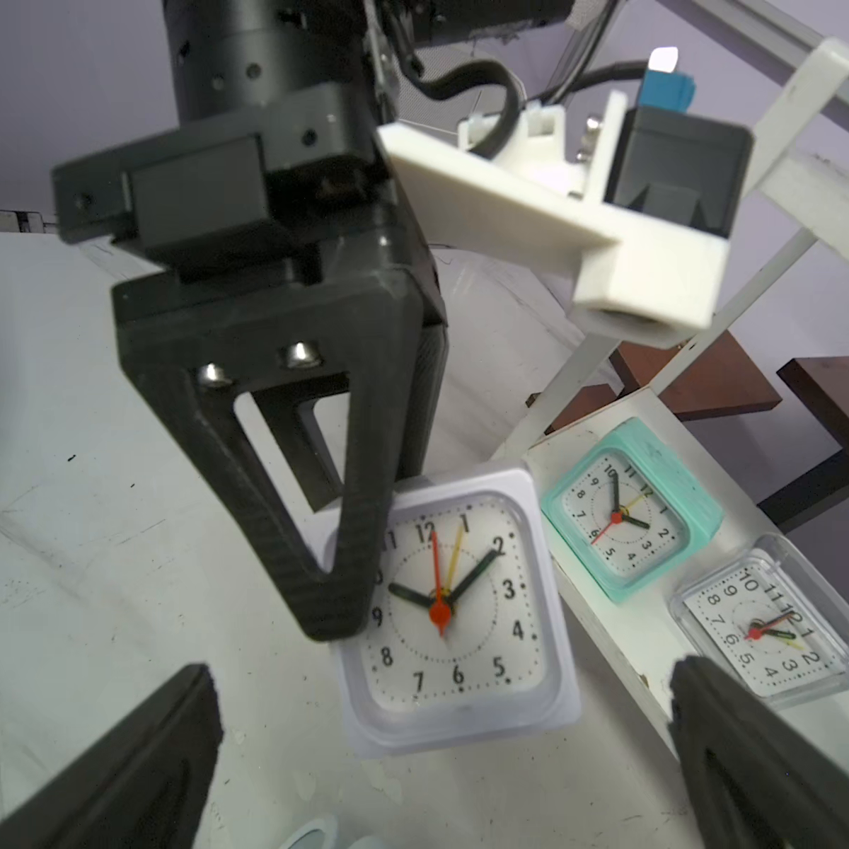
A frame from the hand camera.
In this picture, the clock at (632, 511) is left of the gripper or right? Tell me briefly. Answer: Measured against the claw, the clock at (632, 511) lies right.
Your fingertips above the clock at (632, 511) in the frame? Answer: No.
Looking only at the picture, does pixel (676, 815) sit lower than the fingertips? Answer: Yes.
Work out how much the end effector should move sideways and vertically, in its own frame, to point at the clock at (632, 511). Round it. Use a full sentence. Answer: It's 0.09 metres to the right and 0.05 metres down in the gripper's frame.
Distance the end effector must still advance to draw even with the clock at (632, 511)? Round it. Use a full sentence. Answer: Along the tool axis, the clock at (632, 511) sits beyond the tool tip by 0.12 metres.
